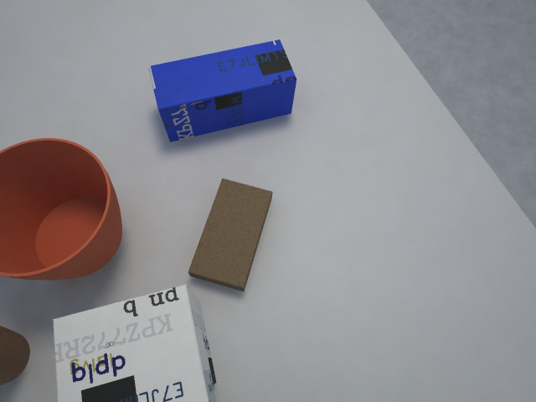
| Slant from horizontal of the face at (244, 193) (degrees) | 0 |
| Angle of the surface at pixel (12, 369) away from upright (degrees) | 7 |
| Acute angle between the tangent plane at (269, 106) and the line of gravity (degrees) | 0 |
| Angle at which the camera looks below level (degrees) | 67 |
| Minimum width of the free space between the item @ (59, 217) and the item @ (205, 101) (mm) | 69 |
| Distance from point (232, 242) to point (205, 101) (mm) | 124 |
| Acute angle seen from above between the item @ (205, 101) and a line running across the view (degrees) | 17 |
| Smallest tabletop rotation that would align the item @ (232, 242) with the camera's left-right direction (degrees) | 75 |
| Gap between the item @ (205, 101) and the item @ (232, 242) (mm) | 59 |
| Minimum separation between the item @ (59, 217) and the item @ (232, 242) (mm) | 61 |
